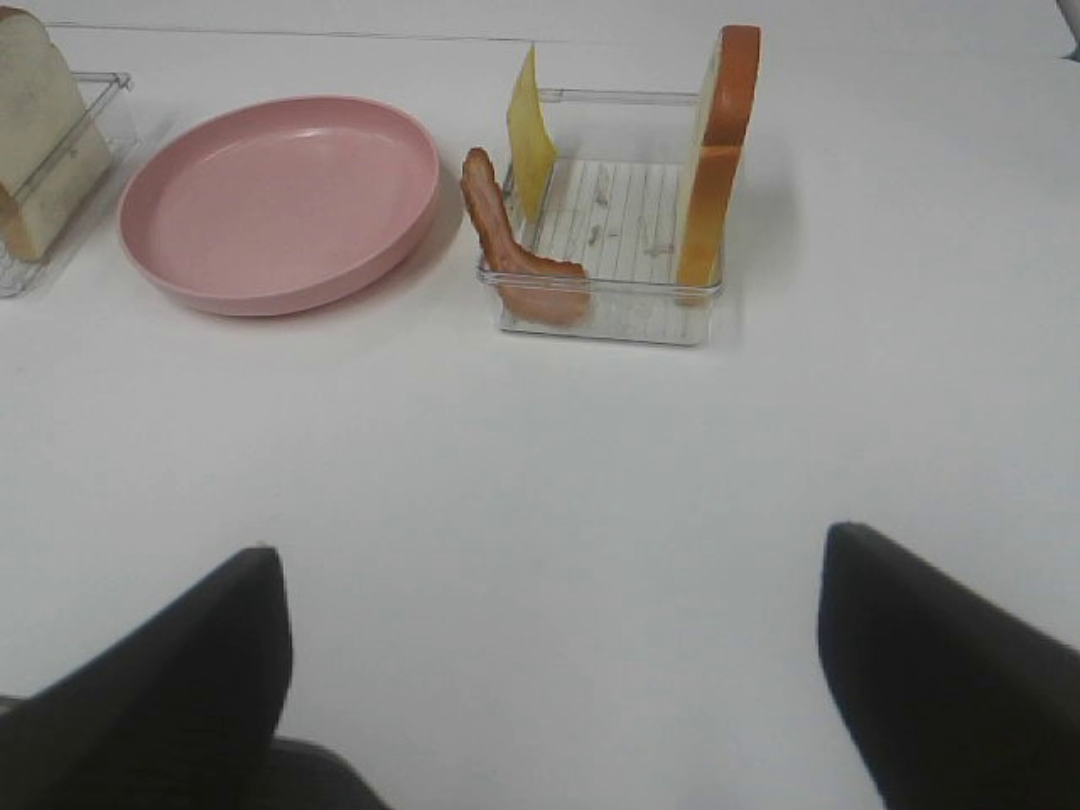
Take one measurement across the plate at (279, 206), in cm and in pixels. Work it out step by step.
True size: about 19.9 cm
Opposite edges: (125, 248), (437, 165)
Size in pixels = sqrt((437 - 125)^2 + (248 - 165)^2) = 323 px
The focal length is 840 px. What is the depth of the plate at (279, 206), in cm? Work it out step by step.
Distance from the camera = focal length * true size / size in pixels = 840 * 19.9 / 323 = 51.8 cm
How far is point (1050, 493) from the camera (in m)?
0.403
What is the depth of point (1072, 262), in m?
0.504
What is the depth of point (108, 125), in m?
0.634
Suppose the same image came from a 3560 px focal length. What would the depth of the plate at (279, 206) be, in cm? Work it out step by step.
Distance from the camera = focal length * true size / size in pixels = 3560 * 19.9 / 323 = 219.3 cm
